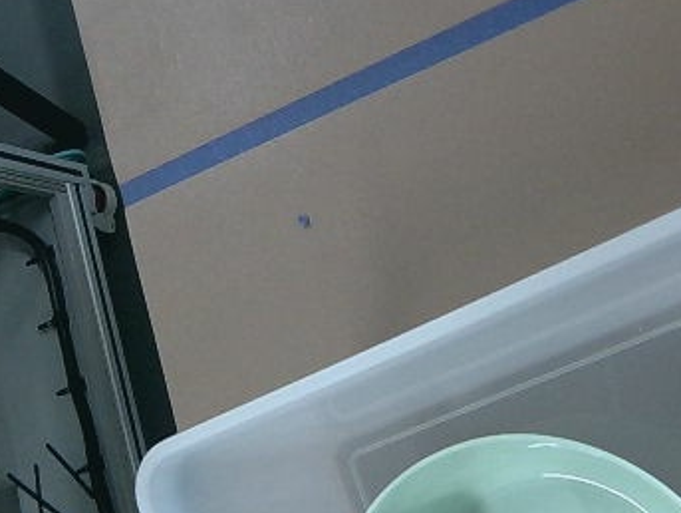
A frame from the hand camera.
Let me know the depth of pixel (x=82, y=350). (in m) 1.287 meters
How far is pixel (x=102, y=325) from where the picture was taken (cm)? 128.1 centimeters
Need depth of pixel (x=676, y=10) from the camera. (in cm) 29.7 centimeters
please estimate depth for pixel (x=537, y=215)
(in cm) 31.0 centimeters
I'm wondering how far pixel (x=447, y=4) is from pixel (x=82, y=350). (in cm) 106.1 centimeters
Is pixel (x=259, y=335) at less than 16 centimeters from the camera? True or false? false
